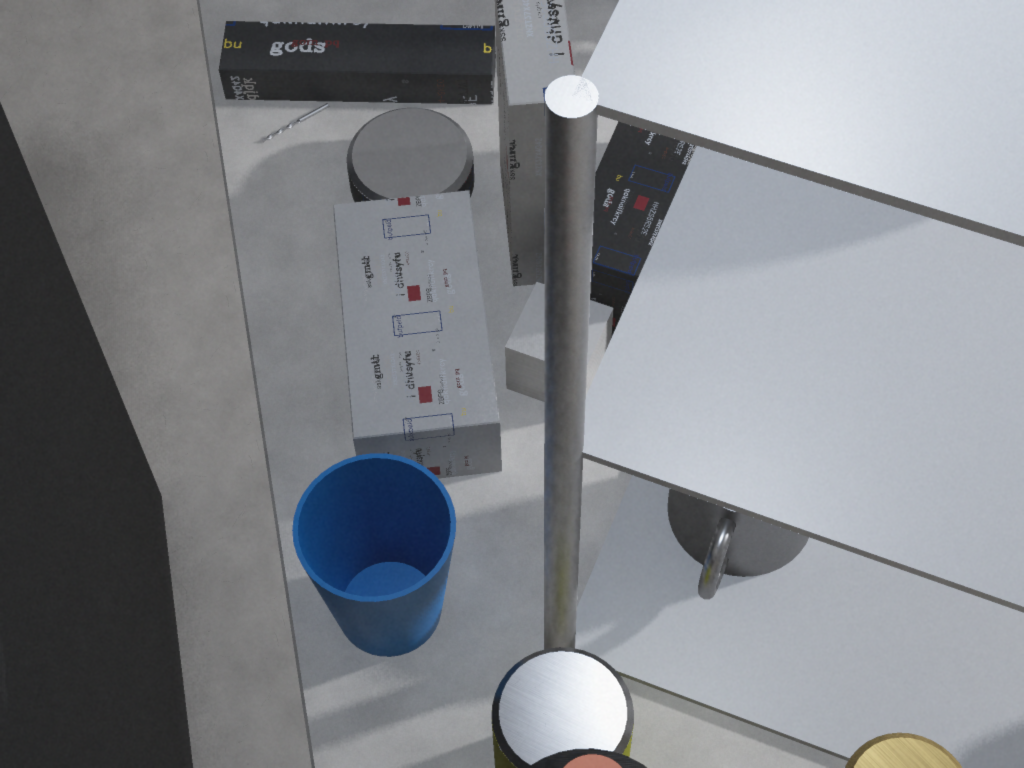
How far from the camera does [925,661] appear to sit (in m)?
1.052

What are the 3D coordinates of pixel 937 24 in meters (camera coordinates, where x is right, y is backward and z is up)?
(0.149, -0.632, 0.126)

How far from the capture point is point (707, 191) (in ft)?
2.986

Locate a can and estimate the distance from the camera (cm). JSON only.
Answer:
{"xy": [409, 156], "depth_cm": 120.5}

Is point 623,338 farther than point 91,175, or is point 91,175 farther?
point 91,175

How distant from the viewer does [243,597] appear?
82.80 inches

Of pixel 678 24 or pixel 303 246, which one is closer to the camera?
pixel 678 24

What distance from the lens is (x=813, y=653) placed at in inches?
41.57

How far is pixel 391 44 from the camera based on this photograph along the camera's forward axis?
125.5cm

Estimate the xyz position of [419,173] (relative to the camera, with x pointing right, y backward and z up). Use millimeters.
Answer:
(-61, -1198, 140)

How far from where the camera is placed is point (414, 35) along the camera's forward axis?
1259 millimetres

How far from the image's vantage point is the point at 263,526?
84.59 inches

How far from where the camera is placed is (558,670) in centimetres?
94.3

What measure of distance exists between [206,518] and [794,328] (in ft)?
4.570

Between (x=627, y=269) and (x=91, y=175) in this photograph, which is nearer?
(x=627, y=269)

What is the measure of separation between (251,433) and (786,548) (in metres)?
1.249

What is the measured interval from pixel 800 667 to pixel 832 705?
0.029 meters

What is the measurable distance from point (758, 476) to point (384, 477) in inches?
10.41
